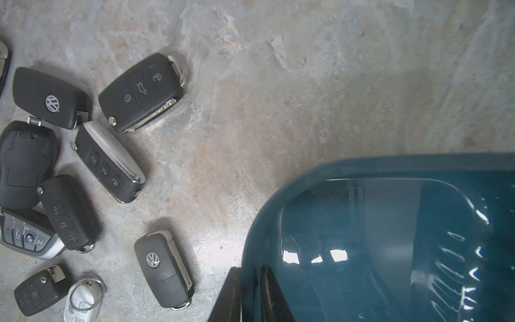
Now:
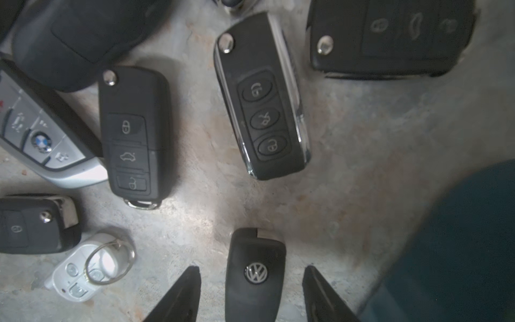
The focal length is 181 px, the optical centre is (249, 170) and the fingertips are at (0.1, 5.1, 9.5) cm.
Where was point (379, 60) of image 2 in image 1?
[137, 112]
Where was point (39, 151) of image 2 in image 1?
[30, 244]
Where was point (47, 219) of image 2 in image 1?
[44, 281]
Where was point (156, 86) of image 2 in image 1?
[60, 182]
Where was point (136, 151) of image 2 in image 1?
[65, 219]
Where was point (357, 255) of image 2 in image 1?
[222, 218]
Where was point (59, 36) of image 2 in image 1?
[11, 184]
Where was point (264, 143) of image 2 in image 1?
[111, 183]
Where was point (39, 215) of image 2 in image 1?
[41, 280]
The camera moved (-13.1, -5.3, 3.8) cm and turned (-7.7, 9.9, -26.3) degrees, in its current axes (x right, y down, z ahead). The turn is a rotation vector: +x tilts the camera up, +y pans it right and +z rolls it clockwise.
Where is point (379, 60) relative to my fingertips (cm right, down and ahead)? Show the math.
Match in image 1: (137, 112)
Lens distortion: small
Without the rotation = (137, 112) rotated by (7.7, -9.9, 26.3) degrees = (131, 13)
Shift in x = 131 - 379 = -248 px
Pixels from centre = 131 - 249 = -118 px
Depth = (focal length * move right - pixels from centre * move ahead) / shift = (181 * (-13.1) - (-118) * 3.8) / (-248) = (-2371.1 - (-448.4)) / (-248) = -1922.7 / (-248) = 7.8 cm
Right of the camera ≈ 5.6 cm
Down from the camera ≈ -4.4 cm
Offset = (right, down, depth) - fingertips = (5.6, -4.4, 7.8) - (0.1, 5.1, 9.5) = (5.5, -9.5, -1.7) cm
Between the fingers? no
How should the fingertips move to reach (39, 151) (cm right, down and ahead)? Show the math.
Match in image 1: (30, 244)
Lens distortion: small
Without the rotation = (30, 244) rotated by (7.7, -9.9, 26.3) degrees = (-74, 95)
Shift in x = -74 - 39 = -113 px
Pixels from centre = -74 - 249 = -323 px
Depth = (focal length * move right - pixels from centre * move ahead) / shift = (181 * (-13.1) - (-323) * 3.8) / (-113) = (-2371.1 - (-1227.4)) / (-113) = -1143.7 / (-113) = 10.1 cm
Right of the camera = (x - centre x) * depth / focal length = (39 - 249) * 10.1 / 181 = -11.7 cm
Down from the camera = (y - centre y) * depth / focal length = (151 - 170) * 10.1 / 181 = -1.1 cm
Offset = (right, down, depth) - fingertips = (-11.7, -1.1, 10.1) - (0.1, 5.1, 9.5) = (-11.8, -6.2, 0.6) cm
Between the fingers? no
